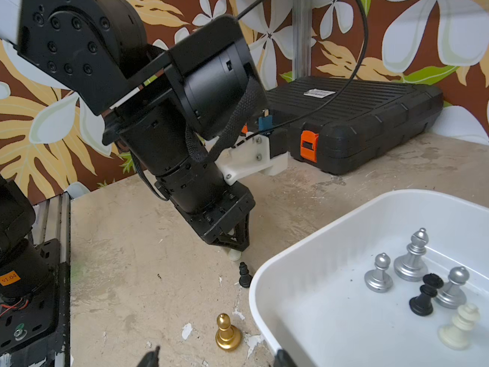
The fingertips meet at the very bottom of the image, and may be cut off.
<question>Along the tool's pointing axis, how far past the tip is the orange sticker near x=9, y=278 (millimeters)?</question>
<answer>197</answer>
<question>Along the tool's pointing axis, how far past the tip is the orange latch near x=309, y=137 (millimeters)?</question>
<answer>409</answer>
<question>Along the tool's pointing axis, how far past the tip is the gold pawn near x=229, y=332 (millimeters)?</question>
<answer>116</answer>
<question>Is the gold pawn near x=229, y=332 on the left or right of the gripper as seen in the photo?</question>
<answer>right</answer>
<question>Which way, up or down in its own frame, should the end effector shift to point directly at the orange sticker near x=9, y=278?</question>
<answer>down</answer>
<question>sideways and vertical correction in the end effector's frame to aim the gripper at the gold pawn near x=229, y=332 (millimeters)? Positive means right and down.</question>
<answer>[14, 117]</answer>
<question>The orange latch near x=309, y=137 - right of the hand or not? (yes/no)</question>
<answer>yes</answer>
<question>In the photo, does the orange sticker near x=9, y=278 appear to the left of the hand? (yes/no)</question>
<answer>yes</answer>
